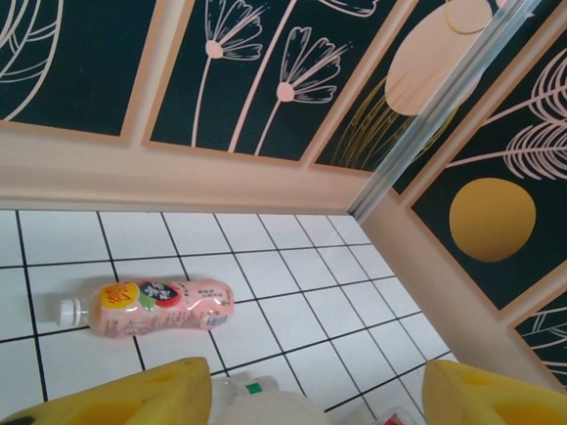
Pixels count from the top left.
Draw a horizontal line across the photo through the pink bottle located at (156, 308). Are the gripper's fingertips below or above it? below
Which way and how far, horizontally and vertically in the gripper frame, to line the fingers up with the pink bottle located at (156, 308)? 7.4 inches left, 8.2 inches down
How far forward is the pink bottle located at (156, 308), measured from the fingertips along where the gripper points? 12.0 inches
